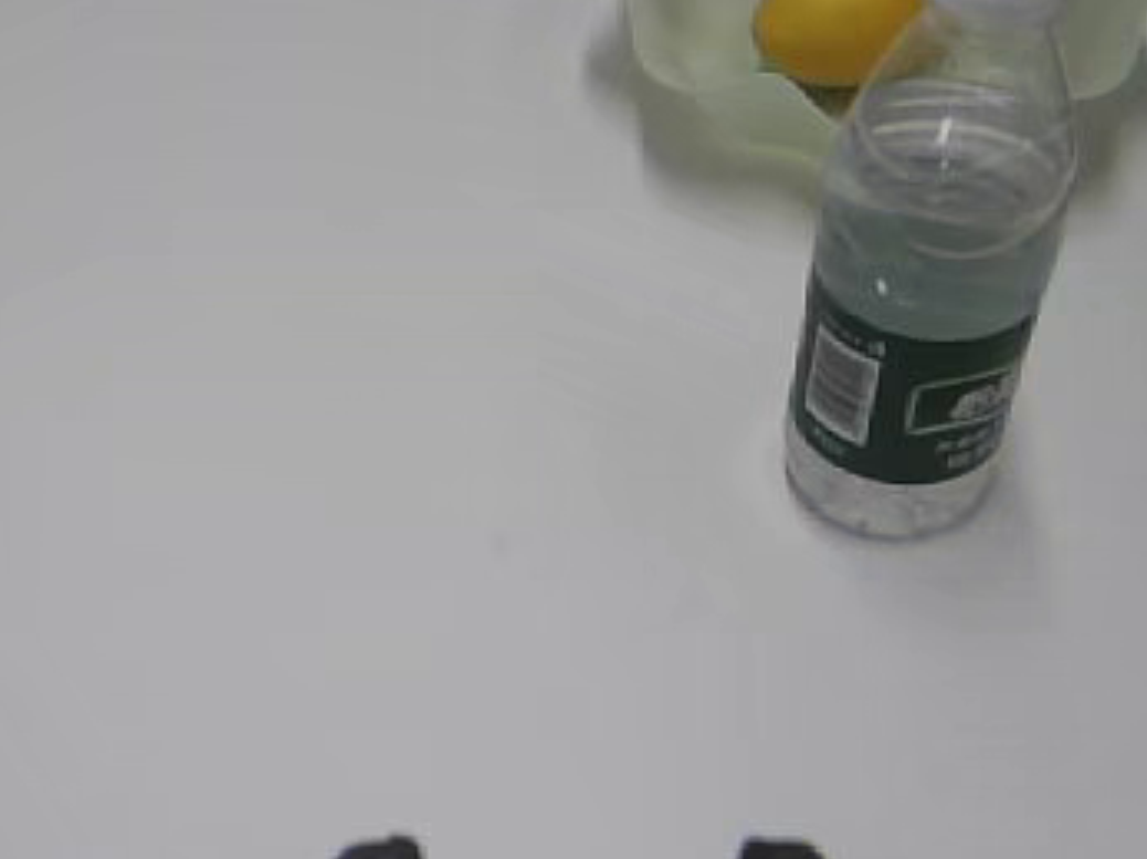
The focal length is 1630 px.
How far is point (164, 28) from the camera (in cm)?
62.7
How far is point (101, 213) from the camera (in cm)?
55.3
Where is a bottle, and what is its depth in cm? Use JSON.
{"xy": [953, 150], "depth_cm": 36.8}
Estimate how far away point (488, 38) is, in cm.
61.9
